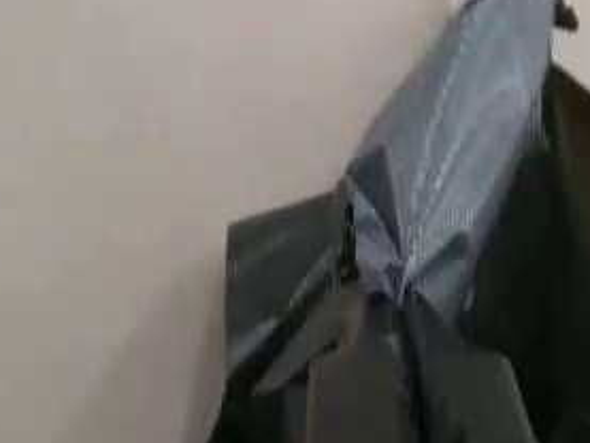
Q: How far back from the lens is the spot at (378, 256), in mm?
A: 140mm
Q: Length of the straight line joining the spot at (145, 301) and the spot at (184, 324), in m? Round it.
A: 0.02m
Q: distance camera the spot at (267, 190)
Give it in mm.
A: 376mm
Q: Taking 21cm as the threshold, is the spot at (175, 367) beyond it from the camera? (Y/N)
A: Y
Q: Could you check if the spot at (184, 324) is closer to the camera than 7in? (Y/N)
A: N
